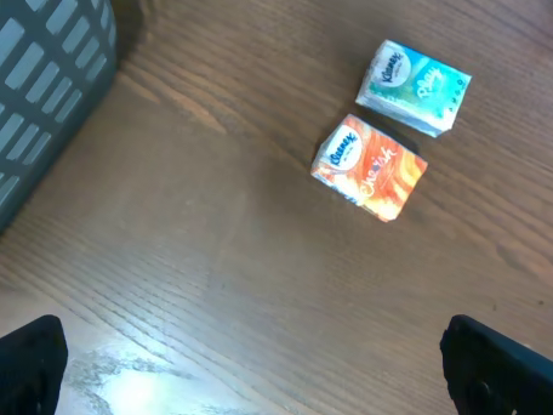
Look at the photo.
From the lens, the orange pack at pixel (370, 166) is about 29.9 cm away.
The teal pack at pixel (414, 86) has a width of 5.3 cm.
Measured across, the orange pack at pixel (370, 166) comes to 7.6 cm.
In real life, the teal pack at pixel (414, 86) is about 7.7 cm long.
